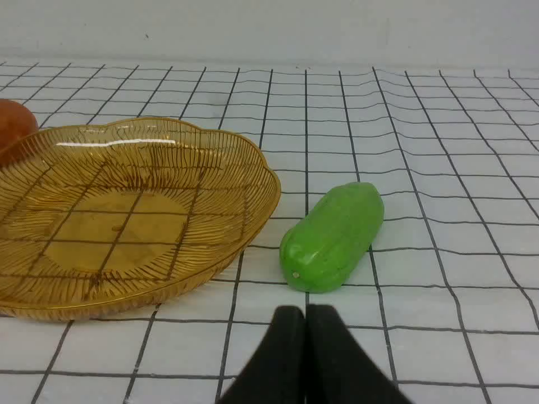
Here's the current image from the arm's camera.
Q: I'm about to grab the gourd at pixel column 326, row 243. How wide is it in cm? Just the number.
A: 4.7
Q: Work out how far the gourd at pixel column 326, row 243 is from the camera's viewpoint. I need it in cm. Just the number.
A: 32.3
